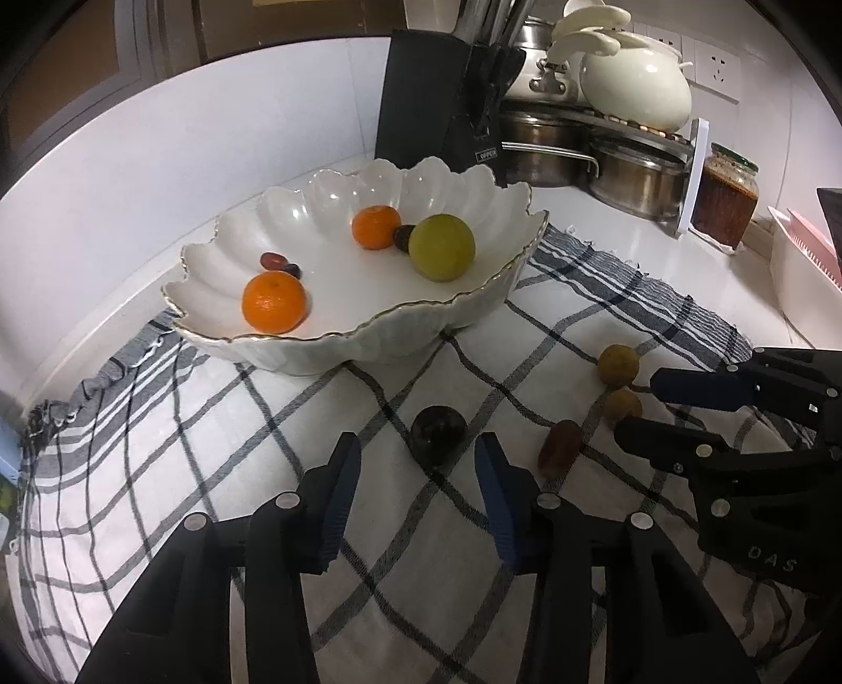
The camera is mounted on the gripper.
**Question:** What is the position of the red-brown date expressed in the camera frame? Axes: x right, y up, z backward. Answer in centimeters.
**Answer:** (6.7, -4.2, -13.6)

**Question:** Estimate where the dark plum is relative to the camera in 3D, returning x, y, z in centimeters with axes x right, y up, z backward.
**Answer:** (1.0, -3.5, -14.2)

